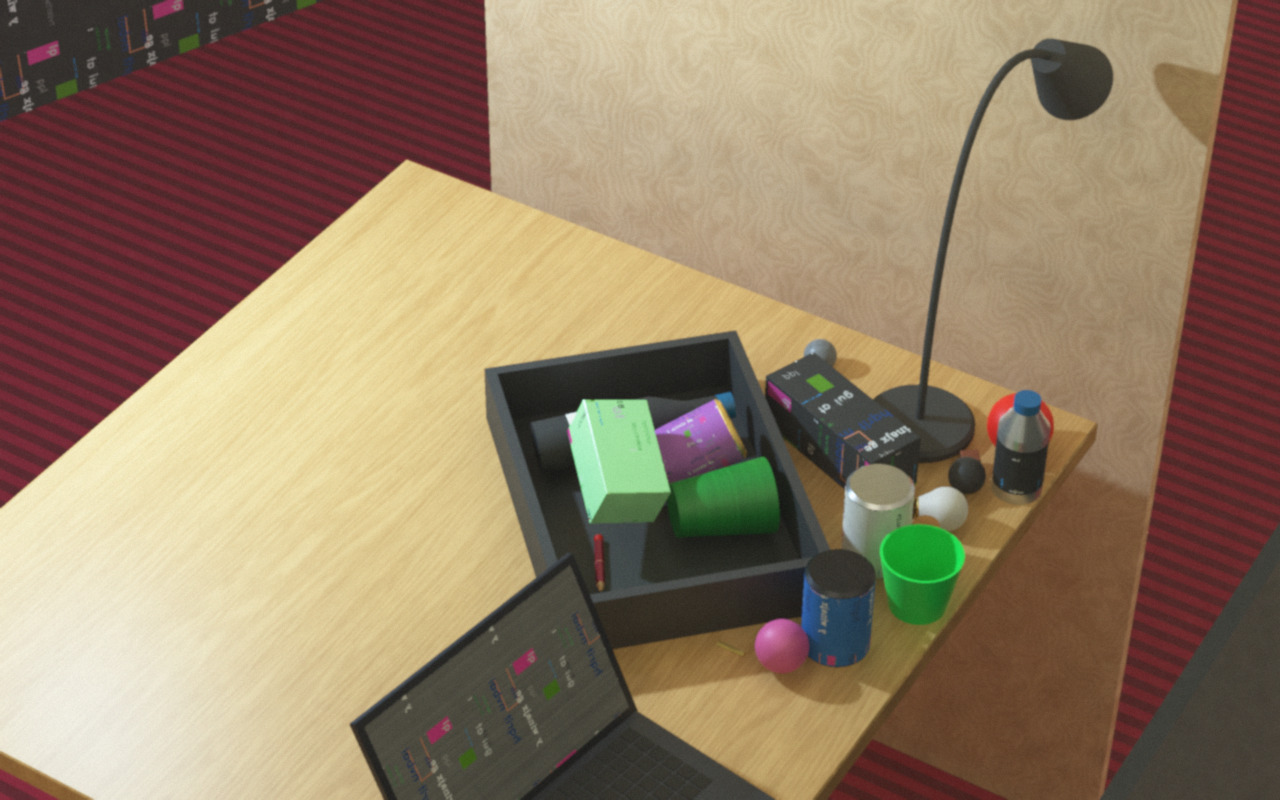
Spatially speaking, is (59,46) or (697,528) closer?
(697,528)

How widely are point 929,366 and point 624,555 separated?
16.47 inches

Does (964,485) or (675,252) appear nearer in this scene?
(964,485)

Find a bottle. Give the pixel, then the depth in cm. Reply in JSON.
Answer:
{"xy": [1021, 451], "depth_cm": 312.4}

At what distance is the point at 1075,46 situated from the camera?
10.209ft

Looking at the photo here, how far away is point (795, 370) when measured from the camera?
3.241 m

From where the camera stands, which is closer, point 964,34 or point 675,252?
point 964,34

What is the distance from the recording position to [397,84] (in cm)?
544.4

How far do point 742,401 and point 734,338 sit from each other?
0.251 feet

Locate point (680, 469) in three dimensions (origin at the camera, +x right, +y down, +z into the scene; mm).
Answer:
(45, 77, 3126)

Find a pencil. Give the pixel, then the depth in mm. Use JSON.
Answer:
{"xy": [599, 562], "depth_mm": 3084}

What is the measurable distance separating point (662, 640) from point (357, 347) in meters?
0.609

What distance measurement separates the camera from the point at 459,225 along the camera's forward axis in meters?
3.565

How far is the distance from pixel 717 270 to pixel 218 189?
1.670m

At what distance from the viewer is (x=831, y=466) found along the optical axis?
10.486 feet

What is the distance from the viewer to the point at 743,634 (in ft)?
9.905

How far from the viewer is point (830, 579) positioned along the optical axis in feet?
9.601

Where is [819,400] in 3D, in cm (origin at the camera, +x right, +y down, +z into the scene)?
(20.4, 0.1, 320.1)

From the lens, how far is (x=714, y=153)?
12.006 ft
